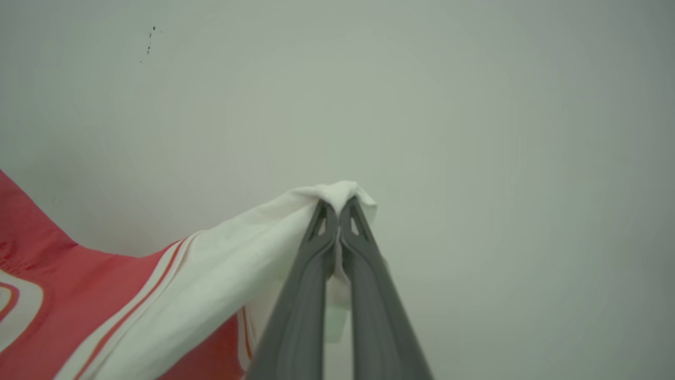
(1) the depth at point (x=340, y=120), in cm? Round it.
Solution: I'd estimate 30cm.
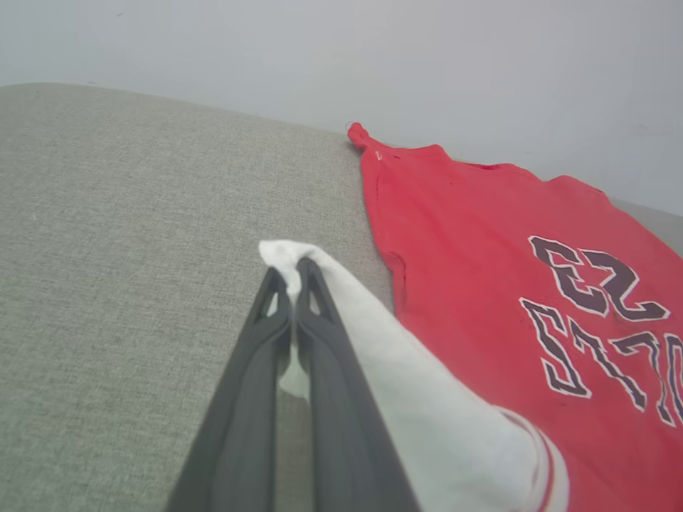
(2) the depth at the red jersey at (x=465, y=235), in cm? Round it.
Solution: I'd estimate 29cm.
